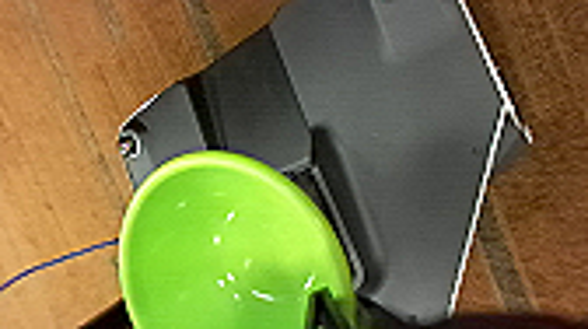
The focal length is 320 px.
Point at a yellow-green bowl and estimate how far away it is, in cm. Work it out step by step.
Pixel: (229, 239)
Endpoints: (120, 239), (337, 239)
Size in the image = 337 - 120 = 217 px
True size ≈ 9.8 cm
Depth = focal length × true size / size in the image = 320 × 9.8 / 217 = 14.5 cm
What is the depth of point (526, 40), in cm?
54.8
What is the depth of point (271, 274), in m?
0.15
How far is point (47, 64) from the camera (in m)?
1.14
